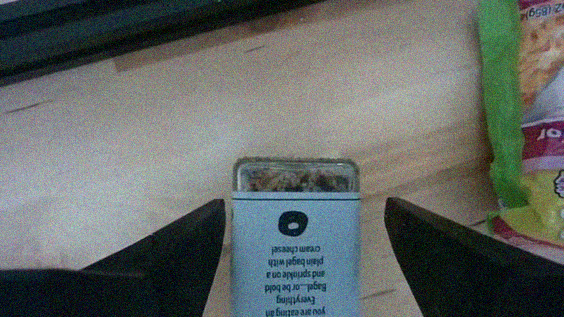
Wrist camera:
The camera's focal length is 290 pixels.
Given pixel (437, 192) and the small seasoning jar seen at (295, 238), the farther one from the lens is pixel (437, 192).
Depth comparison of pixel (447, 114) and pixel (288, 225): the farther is pixel (447, 114).
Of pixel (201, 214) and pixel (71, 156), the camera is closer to pixel (201, 214).
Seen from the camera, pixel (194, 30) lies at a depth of 12.3 cm.
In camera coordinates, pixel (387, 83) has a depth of 13.2 cm.
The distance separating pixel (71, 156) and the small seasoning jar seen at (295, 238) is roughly 9.9 cm.
